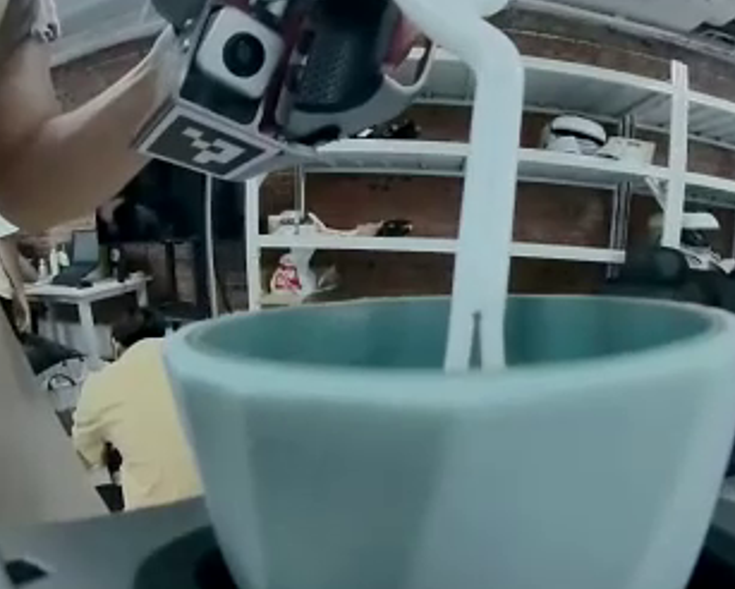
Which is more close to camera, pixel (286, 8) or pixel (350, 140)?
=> pixel (286, 8)
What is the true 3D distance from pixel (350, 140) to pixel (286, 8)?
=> 1.51 m
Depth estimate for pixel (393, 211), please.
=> 2.21 m
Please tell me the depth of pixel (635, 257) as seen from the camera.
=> 1.30 m
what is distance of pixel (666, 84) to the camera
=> 1.18 m
